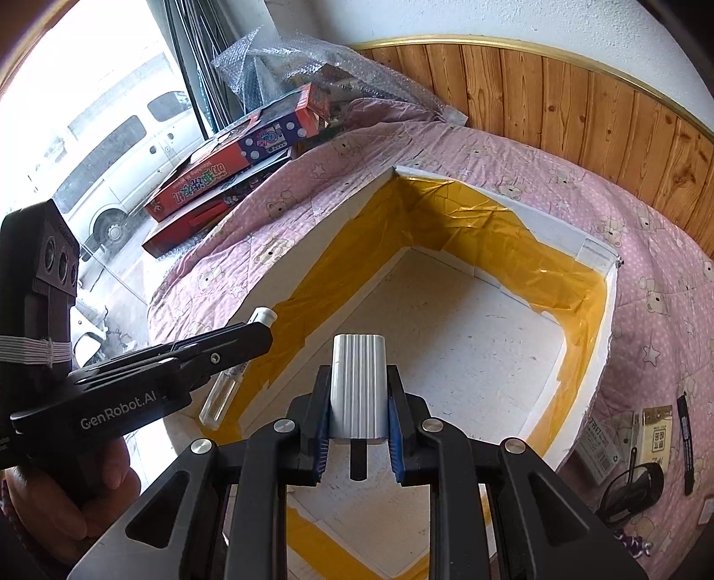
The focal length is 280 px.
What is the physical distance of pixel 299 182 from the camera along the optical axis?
0.460m

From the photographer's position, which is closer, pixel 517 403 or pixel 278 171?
pixel 517 403

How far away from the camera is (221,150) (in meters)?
0.458

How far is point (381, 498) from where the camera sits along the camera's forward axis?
0.196 meters

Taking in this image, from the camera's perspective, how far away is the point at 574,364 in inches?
6.15

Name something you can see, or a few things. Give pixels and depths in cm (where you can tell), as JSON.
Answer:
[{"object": "box floor", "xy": [469, 344], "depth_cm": 25.4}, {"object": "black pen", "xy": [685, 442]}, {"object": "ribbed silver block", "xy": [358, 384], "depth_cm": 10.0}, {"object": "black clip", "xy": [634, 491]}]

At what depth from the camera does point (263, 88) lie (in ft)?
2.037

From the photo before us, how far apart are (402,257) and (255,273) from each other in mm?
221

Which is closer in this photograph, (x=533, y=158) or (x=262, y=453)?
(x=262, y=453)

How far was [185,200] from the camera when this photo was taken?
1.725 ft

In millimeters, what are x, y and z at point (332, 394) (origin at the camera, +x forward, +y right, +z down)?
(98, -9, 34)

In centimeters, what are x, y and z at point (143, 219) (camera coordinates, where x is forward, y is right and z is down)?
(321.4, -336.1, -131.1)

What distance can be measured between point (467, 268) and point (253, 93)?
83.3 cm

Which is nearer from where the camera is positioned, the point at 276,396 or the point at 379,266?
the point at 276,396

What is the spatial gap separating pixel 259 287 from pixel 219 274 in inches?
10.72

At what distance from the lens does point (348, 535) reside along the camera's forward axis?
0.181 meters

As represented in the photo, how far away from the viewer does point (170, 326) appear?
39.3cm

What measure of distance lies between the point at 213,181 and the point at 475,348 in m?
0.590
